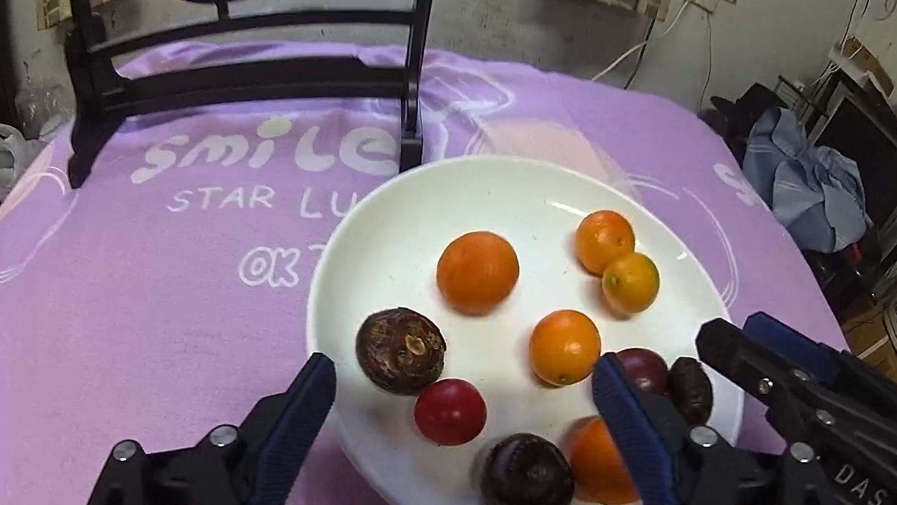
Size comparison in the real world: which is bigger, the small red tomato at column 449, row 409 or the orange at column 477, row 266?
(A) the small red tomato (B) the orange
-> B
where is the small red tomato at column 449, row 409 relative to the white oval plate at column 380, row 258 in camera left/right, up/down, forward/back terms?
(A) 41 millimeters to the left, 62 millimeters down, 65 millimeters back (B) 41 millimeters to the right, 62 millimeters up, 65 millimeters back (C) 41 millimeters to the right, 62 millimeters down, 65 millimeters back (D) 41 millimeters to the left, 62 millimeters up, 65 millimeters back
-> C
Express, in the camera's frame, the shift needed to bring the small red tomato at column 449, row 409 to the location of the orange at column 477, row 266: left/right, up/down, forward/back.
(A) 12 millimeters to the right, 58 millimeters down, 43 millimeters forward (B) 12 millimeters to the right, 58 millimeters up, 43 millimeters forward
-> B
